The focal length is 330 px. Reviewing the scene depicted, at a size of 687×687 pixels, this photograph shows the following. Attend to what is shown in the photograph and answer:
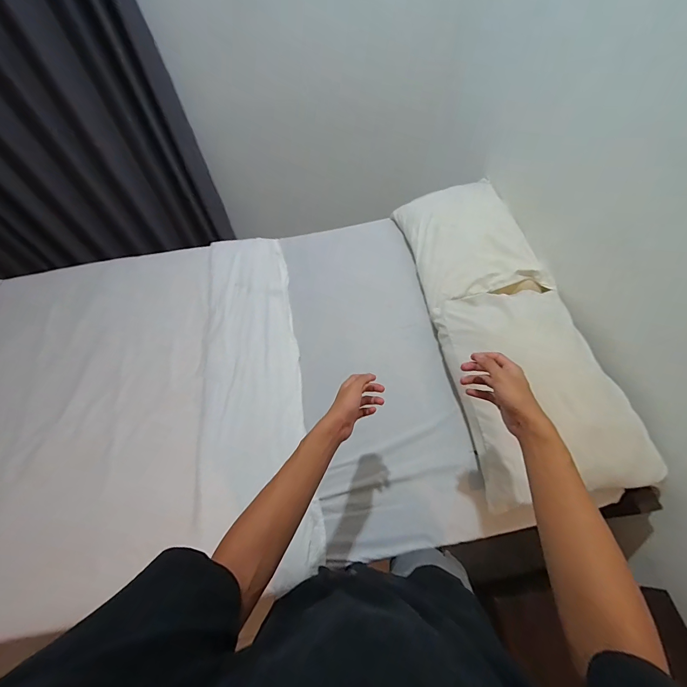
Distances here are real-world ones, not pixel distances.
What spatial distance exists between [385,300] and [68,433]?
1203 mm

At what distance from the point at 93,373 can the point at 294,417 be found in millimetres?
715

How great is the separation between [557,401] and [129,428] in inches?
45.39

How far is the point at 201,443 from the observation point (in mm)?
909

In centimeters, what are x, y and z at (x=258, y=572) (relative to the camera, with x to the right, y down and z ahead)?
(-10.9, 29.5, 42.2)

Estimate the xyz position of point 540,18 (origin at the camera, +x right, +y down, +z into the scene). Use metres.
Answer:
(0.653, -1.077, 1.085)

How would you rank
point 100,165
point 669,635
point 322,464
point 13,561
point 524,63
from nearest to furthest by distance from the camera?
1. point 322,464
2. point 669,635
3. point 13,561
4. point 524,63
5. point 100,165

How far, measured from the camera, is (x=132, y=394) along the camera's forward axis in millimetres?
1078

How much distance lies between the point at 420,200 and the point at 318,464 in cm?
119.9

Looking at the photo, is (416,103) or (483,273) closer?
(483,273)

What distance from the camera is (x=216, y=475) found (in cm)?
86.7

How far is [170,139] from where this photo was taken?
4.552ft

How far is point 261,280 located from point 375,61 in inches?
35.16

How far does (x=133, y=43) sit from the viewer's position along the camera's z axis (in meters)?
1.08

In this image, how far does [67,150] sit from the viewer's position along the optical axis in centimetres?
132.6

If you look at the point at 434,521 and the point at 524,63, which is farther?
the point at 524,63

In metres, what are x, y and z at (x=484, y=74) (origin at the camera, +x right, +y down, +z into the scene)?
(0.521, -0.995, 1.211)

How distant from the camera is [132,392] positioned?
3.558 ft

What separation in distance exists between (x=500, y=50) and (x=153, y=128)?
135.5cm

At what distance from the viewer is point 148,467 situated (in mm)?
984

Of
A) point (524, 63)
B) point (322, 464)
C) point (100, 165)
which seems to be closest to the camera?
point (322, 464)

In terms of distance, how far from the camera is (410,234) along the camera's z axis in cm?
125.2

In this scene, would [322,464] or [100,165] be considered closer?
[322,464]
